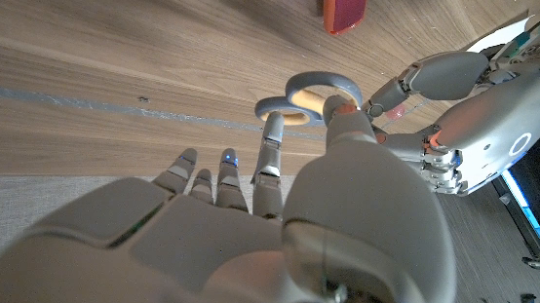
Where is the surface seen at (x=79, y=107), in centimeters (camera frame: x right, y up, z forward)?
(-27.4, 5.8, 31.8)

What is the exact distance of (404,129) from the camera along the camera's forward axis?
0.727 metres

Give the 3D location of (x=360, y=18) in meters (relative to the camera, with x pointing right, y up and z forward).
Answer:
(0.108, 0.147, 0.261)

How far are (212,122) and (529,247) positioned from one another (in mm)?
2052

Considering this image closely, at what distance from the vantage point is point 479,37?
1.303 ft

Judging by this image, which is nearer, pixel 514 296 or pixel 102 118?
pixel 102 118

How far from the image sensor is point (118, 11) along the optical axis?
22.4 cm

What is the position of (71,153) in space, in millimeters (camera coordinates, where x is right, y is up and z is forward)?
(-364, -4, 404)

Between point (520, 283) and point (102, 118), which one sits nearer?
point (102, 118)

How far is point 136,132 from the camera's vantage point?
15.57 inches

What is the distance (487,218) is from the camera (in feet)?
4.721

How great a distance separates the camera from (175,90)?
1.090 ft

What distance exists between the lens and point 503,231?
138.9 centimetres

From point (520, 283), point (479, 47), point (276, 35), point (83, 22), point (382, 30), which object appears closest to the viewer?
point (83, 22)

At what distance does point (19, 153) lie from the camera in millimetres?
370

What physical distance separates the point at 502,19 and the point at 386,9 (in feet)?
0.836

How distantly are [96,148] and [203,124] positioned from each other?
7.84 inches

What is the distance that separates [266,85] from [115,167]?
0.378 meters

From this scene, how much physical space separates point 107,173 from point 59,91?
266 mm

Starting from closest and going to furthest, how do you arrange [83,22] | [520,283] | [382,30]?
[83,22] < [382,30] < [520,283]

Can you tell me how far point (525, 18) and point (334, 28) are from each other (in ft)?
1.318

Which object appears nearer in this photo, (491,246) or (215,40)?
(215,40)

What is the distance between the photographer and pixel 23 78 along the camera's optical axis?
26.0cm
